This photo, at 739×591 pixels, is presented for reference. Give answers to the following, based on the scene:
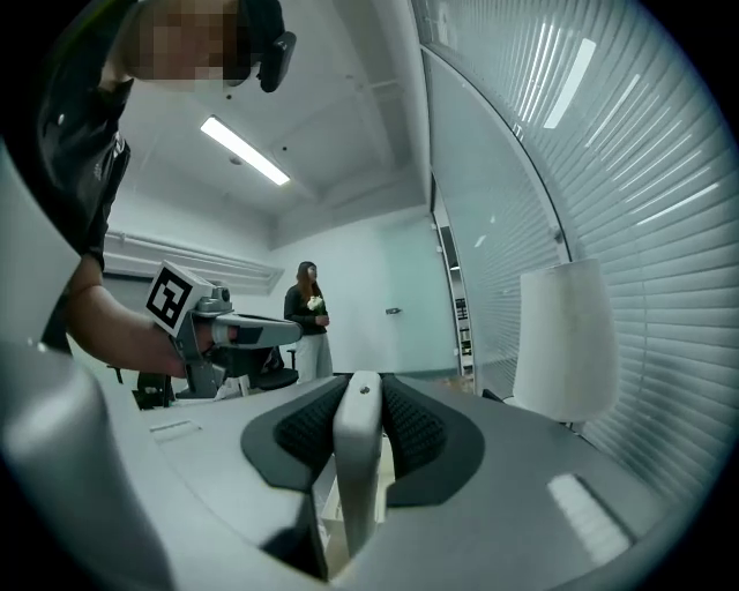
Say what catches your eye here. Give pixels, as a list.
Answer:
- remote control (356,462)

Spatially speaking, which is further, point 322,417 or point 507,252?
point 507,252

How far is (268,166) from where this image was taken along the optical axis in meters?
1.59

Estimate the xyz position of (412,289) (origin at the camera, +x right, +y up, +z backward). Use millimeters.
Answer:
(605, 55, -2323)

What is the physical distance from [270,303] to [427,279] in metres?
2.92

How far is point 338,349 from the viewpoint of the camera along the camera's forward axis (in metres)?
2.65

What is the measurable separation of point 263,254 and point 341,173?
6.964ft

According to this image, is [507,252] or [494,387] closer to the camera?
[507,252]

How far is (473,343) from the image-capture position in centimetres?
122.0

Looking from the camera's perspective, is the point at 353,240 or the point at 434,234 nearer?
the point at 434,234

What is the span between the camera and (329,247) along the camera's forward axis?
2812 mm

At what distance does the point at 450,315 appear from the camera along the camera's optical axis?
2.15 m

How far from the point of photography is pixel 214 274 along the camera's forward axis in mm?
2217

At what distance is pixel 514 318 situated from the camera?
57.9 centimetres

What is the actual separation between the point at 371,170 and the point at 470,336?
2.98 metres

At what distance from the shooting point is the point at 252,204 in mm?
2813

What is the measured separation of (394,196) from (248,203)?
107.16 inches

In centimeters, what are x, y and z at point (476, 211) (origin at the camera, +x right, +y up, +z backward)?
(56.5, 42.7, -77.8)
